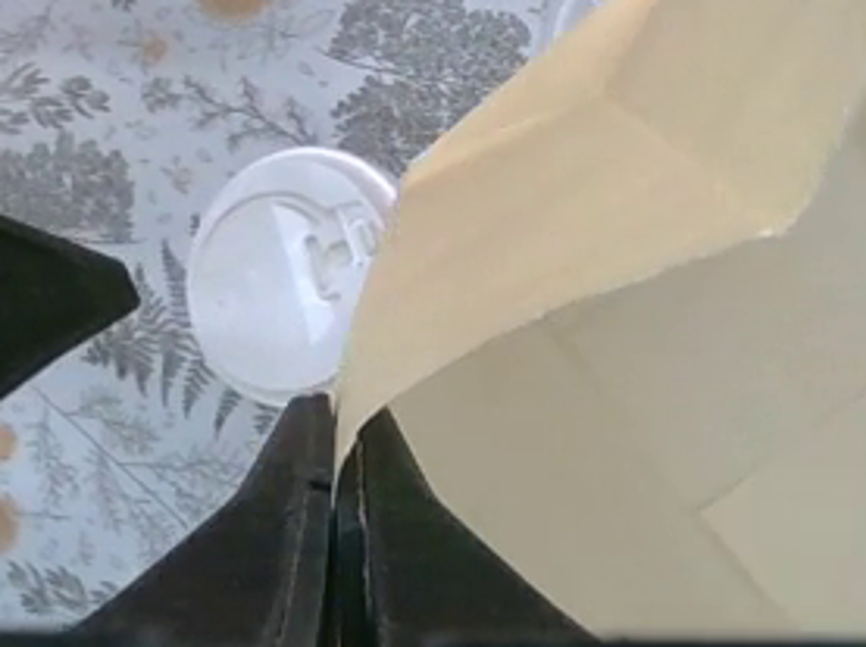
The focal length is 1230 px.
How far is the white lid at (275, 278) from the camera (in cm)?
40.7
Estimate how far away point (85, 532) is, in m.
0.572
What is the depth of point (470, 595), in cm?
8.7
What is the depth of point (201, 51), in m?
0.573
